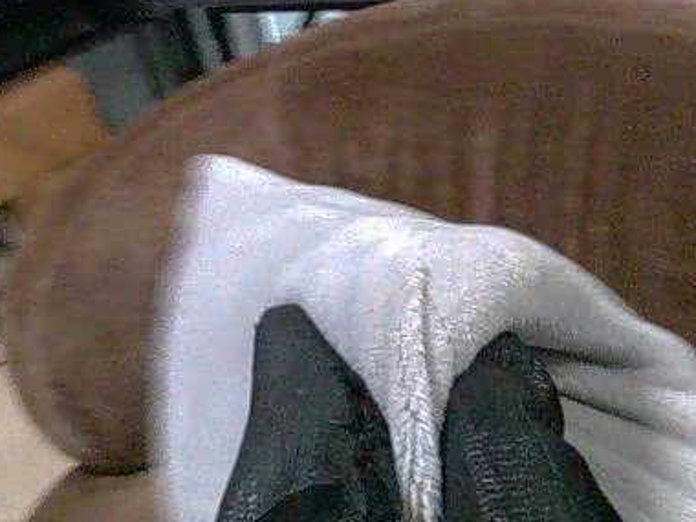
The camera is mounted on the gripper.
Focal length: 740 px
Question: In this image, which is closer: the spot at pixel (460, 189) or the spot at pixel (411, 389)? Tell me briefly.
Answer: The spot at pixel (411, 389) sits closer.

Question: closer to camera: the spot at pixel (112, 239) or the spot at pixel (572, 76)? Tell me briefly.
Answer: The closer one is the spot at pixel (572, 76).

Question: Looking at this photo, is the spot at pixel (652, 72) farther from the camera than the spot at pixel (402, 103)?
Answer: No.

Question: Can you estimate how far the spot at pixel (402, 103) is from the spot at pixel (112, 239) (centimeters)? Tell me briefly.
Answer: I get 27.7 centimetres.

Question: How far back from the lens is the spot at pixel (543, 129) (centimeters)? Tell me briefly.
Answer: Approximately 54.4 centimetres.

Question: Say how far the spot at pixel (460, 189) is from the spot at pixel (543, 129). Report lengths in centimeters. Tell me briefly.
Answer: Close to 7.8 centimetres.

Question: How far off is the spot at pixel (411, 389) from the spot at pixel (652, 72) (centimeters)? Tell me briefly.
Answer: Straight line: 49.9 centimetres.

